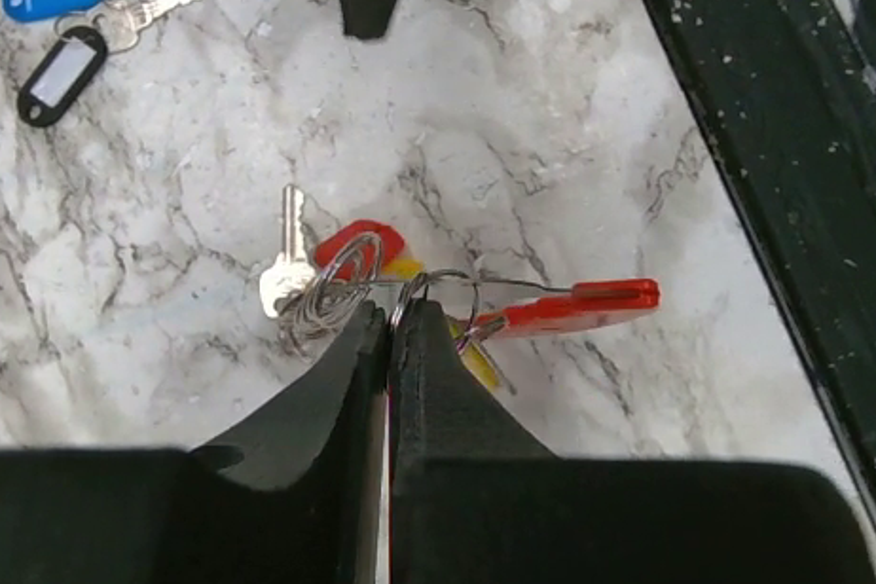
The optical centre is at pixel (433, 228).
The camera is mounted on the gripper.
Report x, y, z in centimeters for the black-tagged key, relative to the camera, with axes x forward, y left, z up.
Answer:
31.0, 15.0, 7.0
